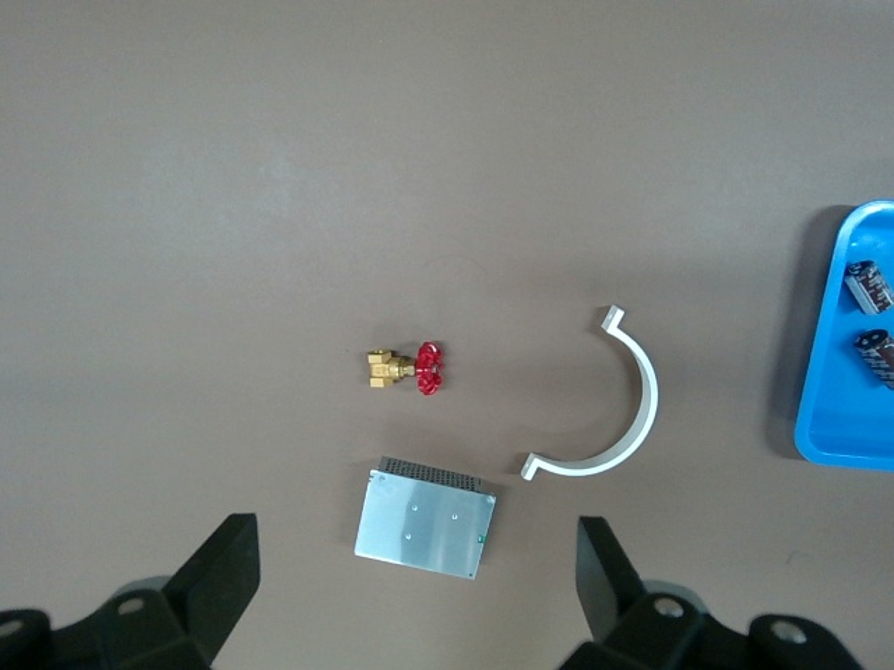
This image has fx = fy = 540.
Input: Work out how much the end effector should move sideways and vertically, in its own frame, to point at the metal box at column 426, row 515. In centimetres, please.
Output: 1.6 centimetres left, 15.0 centimetres down.
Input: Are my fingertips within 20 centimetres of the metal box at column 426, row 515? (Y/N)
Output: N.
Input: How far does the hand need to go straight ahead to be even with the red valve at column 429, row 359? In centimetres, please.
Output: 35.9 centimetres.
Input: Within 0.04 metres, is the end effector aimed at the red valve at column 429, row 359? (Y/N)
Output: Y.
